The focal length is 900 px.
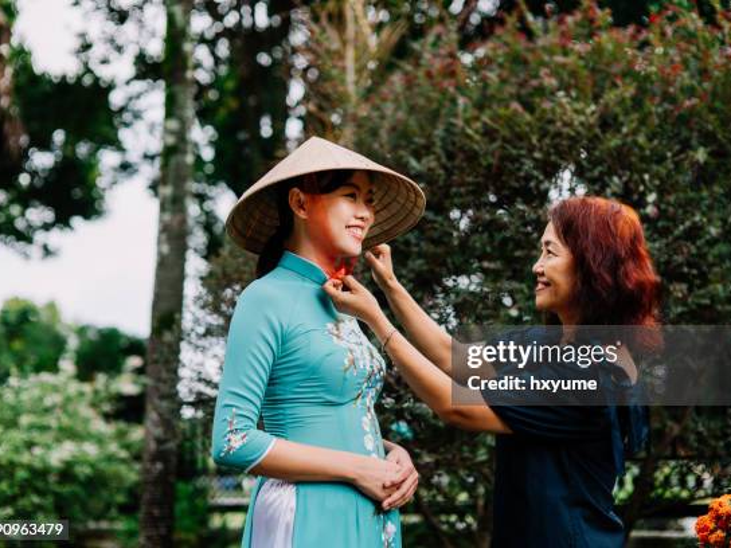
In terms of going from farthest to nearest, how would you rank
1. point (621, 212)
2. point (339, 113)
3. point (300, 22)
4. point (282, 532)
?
point (300, 22) > point (339, 113) > point (621, 212) > point (282, 532)

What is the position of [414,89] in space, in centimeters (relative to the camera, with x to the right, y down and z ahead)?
(30, -114, 554)

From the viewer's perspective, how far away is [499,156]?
499 cm

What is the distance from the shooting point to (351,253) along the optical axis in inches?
99.4

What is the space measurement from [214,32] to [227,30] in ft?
2.10

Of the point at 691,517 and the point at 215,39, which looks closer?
the point at 691,517

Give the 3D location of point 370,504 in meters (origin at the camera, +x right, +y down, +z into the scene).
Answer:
(0.01, 0.59, 2.32)

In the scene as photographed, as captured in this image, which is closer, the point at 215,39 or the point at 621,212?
the point at 621,212

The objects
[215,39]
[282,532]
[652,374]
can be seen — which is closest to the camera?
[282,532]

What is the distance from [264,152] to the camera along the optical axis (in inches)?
458

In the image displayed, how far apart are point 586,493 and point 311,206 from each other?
3.59ft

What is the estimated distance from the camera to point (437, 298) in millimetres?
4952

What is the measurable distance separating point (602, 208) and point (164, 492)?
5320 millimetres

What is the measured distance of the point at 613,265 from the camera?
262 centimetres

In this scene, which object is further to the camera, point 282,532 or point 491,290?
point 491,290

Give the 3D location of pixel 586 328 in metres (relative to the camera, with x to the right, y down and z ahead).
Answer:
(0.67, 0.16, 2.71)

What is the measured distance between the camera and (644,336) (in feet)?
8.83

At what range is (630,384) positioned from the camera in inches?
102

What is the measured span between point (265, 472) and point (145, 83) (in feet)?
37.1

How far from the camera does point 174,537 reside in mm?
8047

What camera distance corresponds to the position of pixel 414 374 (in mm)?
2448

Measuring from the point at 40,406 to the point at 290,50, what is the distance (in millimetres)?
4222

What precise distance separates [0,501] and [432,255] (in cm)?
501
